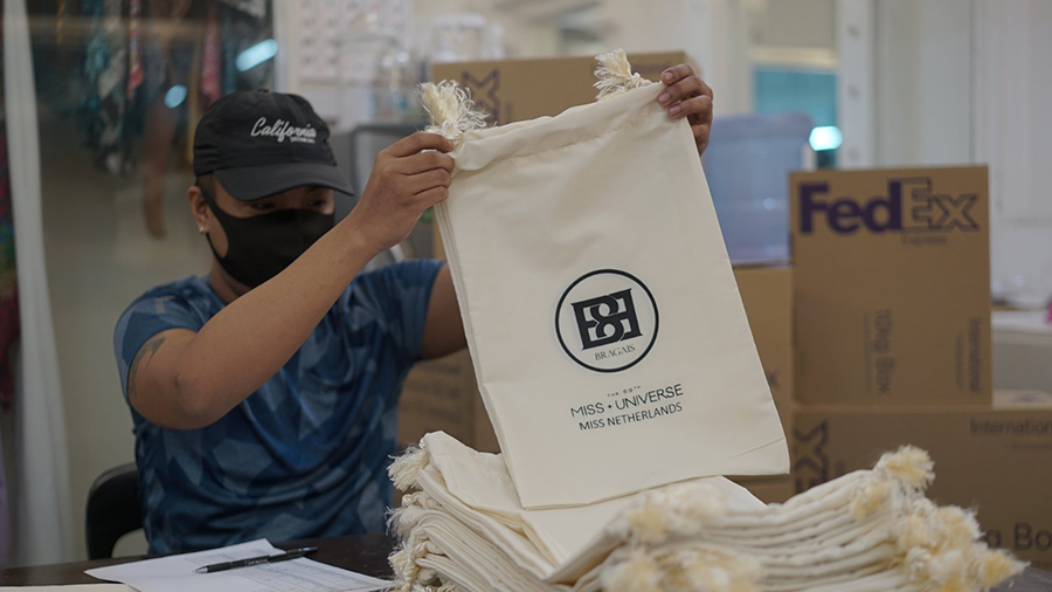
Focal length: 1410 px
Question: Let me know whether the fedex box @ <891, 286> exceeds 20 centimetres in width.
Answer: yes

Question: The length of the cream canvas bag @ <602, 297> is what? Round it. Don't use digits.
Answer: thirty-seven centimetres

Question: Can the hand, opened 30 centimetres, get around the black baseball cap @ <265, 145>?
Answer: yes

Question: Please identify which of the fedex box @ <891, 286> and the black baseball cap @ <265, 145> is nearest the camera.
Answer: the black baseball cap

